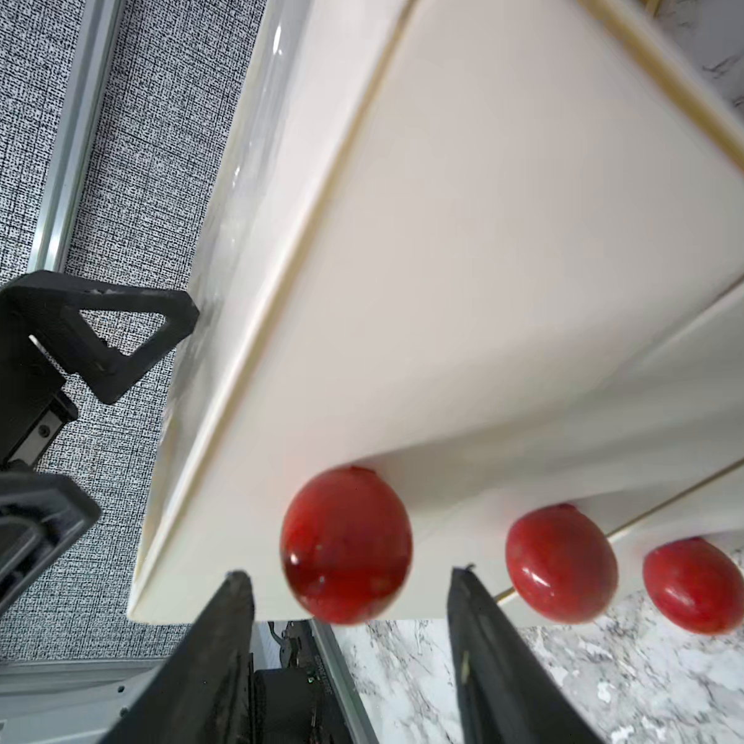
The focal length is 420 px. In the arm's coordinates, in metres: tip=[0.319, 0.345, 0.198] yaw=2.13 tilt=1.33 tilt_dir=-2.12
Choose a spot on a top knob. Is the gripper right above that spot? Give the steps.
Top knob: pixel (347, 544)
Spot straight below the gripper: (352, 598)
Gap right in the image ≈ 0.012 m
Gap up in the image ≈ 0.008 m
Image right, in the arm's axes = (cos(yaw), sin(yaw)) = (cos(2.13), sin(2.13)) = (-0.531, 0.848)
Image up, in the arm's axes = (-sin(yaw), cos(yaw)) = (-0.848, -0.531)
Move = gap right × image right + gap up × image up = 0.012 × (-0.531, 0.848) + 0.008 × (-0.848, -0.531) = (-0.013, 0.006) m
New position = tip + move = (0.319, 0.345) + (-0.013, 0.006) = (0.306, 0.351) m
Distance to move = √((-0.013)² + 0.006²) = 0.014 m
Lined up (within 0.02 m)? 0.014 < 0.02, so yes
